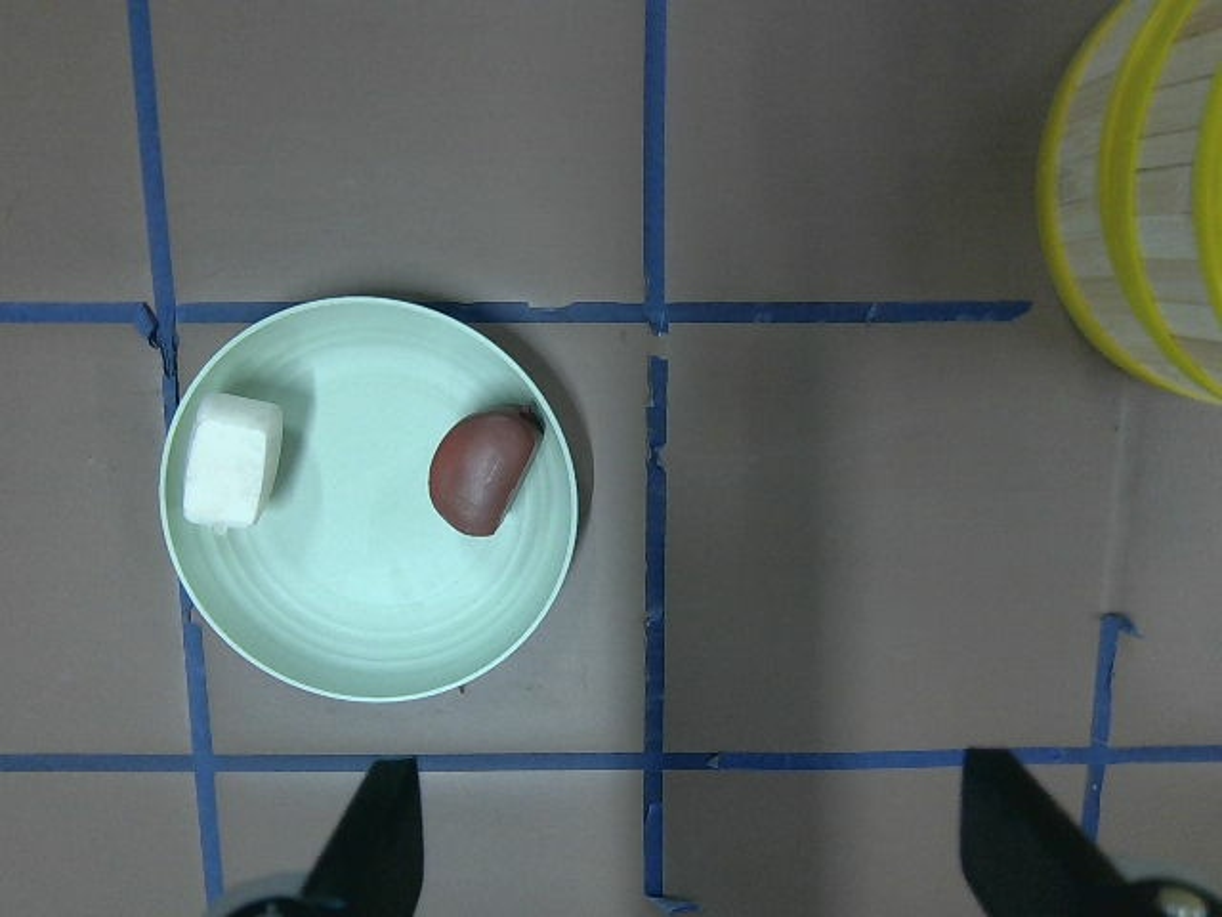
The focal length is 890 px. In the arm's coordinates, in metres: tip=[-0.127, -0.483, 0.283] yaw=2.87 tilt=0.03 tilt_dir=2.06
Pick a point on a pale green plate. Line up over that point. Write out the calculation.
Pale green plate: pixel (350, 593)
Going straight down, the gripper lands at: (634, 499)
Gap right in the image ≈ -0.146 m
Gap up in the image ≈ -0.045 m
Image right, in the arm's axes = (cos(yaw), sin(yaw)) = (cos(2.87), sin(2.87)) = (-0.963, 0.268)
Image up, in the arm's axes = (-sin(yaw), cos(yaw)) = (-0.268, -0.963)
Move = gap right × image right + gap up × image up = -0.146 × (-0.963, 0.268) + (-0.045) × (-0.268, -0.963) = (0.153, 0.004) m
Target = tip + move = (-0.127, -0.483) + (0.153, 0.004) = (0.026, -0.479) m
Length of the move = √(0.153² + 0.004²) = 0.153 m
Lined up before the move (within 0.02 m)? 0.153 ≥ 0.02, so no
